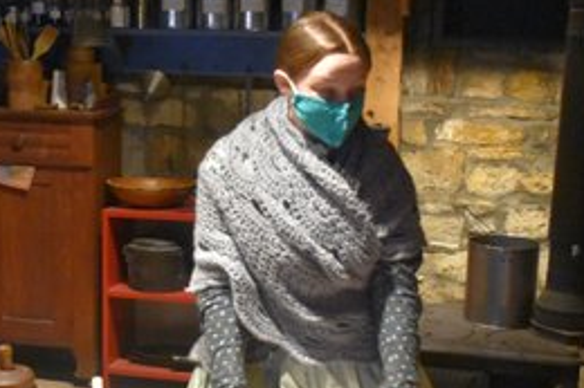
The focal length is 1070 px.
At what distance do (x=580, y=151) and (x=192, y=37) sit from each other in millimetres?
1730

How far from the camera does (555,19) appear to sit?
3.97 metres

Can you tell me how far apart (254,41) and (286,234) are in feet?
7.50

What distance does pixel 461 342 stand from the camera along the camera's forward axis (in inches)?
121

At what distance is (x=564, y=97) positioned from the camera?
3138 millimetres

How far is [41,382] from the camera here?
4.10 m

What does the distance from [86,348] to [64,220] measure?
50 centimetres

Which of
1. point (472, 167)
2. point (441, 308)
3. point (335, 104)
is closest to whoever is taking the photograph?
point (335, 104)

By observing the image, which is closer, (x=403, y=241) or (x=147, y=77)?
(x=403, y=241)

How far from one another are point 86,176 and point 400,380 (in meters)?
2.24

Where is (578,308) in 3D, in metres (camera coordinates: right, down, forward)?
(0.82, 0.33, 3.11)

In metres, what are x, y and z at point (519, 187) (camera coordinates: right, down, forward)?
(0.84, -0.02, 4.05)

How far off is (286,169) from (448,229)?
217 centimetres

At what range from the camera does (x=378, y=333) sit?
2.09m

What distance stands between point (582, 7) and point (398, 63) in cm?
99

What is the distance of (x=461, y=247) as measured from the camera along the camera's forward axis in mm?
4100

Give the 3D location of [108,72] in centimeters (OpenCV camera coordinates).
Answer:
(-74, -49, 433)

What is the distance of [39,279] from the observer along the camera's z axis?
13.3 feet

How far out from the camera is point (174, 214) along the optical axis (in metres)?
3.87

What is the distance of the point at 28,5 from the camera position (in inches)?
169

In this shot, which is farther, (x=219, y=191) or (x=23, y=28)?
(x=23, y=28)

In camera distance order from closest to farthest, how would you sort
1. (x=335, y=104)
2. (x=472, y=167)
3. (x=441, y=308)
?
(x=335, y=104) < (x=441, y=308) < (x=472, y=167)
